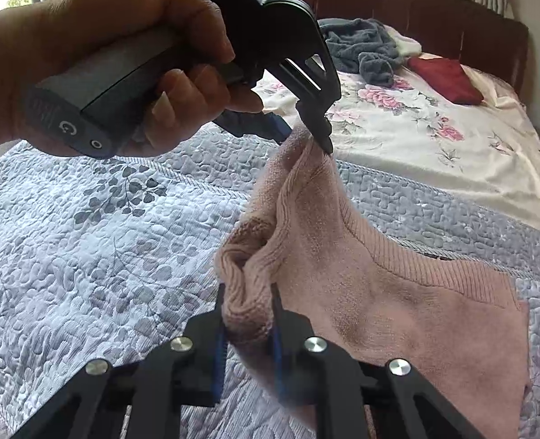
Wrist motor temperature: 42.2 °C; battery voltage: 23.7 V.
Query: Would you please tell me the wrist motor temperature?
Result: 42.2 °C.
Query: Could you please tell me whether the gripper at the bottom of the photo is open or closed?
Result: Closed, pinching some fabric.
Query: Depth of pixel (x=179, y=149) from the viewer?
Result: 505 millimetres
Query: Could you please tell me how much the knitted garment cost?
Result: Sorry, I can't tell from a photo.
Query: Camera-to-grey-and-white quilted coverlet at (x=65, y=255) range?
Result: 324 millimetres
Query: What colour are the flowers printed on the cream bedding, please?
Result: Mostly pink.
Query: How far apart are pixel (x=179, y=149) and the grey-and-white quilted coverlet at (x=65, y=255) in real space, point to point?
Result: 290 millimetres
